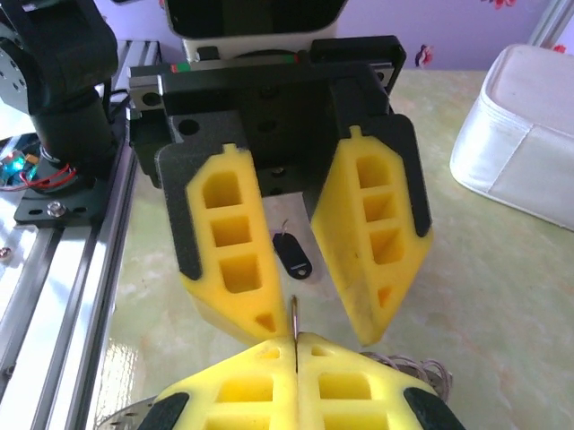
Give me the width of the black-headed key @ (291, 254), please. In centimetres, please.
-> 2.1 centimetres
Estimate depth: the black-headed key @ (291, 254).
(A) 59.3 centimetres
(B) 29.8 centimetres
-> (B)
